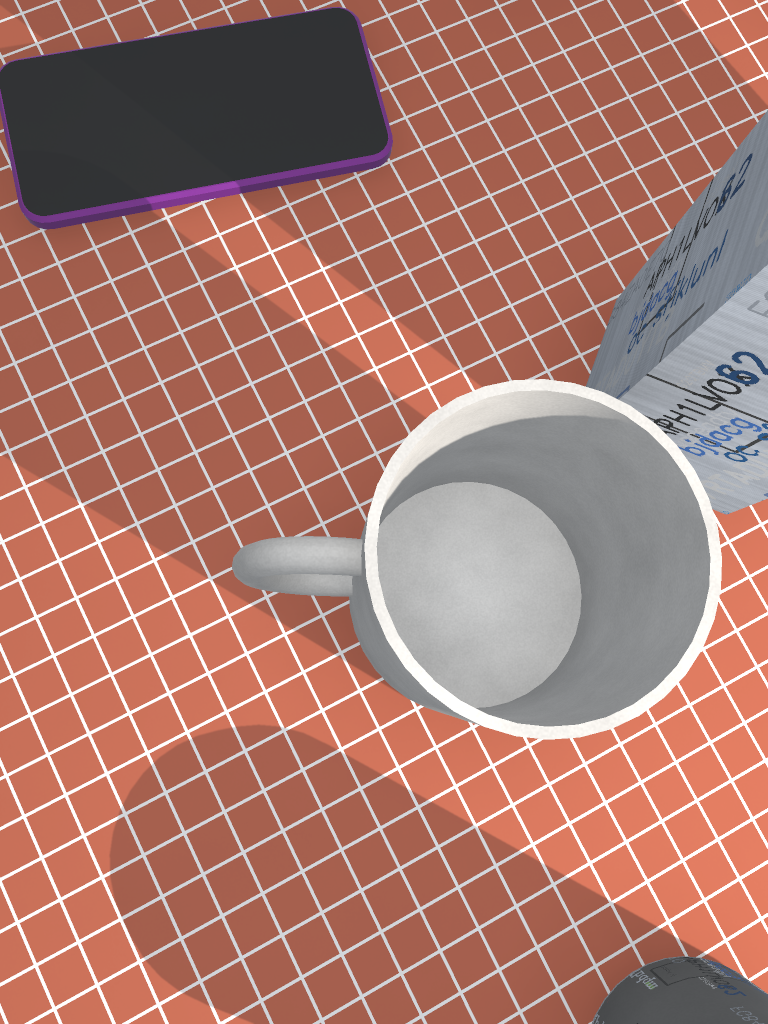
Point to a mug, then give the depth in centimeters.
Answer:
(523, 562), 32.3 centimeters

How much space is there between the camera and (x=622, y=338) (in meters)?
0.305

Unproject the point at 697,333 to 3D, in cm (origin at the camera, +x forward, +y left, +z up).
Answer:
(21.9, -7.9, 4.5)

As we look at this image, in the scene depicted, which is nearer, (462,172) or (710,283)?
(710,283)

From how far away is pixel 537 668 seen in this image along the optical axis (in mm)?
316

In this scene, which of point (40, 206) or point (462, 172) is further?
point (462, 172)

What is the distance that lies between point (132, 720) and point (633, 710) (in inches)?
7.11

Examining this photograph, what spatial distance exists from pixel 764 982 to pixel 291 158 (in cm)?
35.3

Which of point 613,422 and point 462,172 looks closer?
point 613,422

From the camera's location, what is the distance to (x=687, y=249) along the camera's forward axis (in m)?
0.260

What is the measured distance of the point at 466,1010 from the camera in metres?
0.297

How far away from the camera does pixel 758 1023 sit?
24.4 centimetres

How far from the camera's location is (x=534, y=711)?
10.21 inches

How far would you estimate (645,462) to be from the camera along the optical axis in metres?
0.234

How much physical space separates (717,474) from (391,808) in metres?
0.164

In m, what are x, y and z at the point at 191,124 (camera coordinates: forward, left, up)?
(0.341, 0.076, 0.153)

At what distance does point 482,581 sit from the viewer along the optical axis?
0.320m

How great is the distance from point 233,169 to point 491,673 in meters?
0.218
